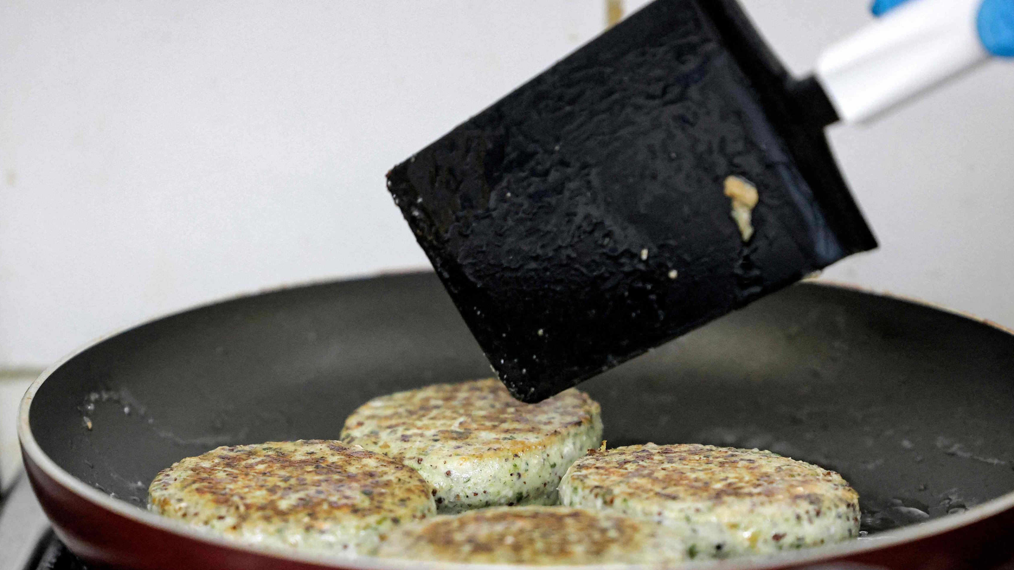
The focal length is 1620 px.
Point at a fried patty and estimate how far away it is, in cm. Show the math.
Pixel: (534, 538)
Endpoints: (386, 538), (682, 540)
Apparent size = sqrt((682 - 386)**2 + (540 - 538)**2) = 296 px
Physical size ~ 7.6 cm
Distance = focal length * physical size / apparent size = 1620 * 7.6 / 296 = 41.6 cm
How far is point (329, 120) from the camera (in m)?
0.602
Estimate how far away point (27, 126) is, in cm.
60.5
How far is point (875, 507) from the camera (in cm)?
51.1
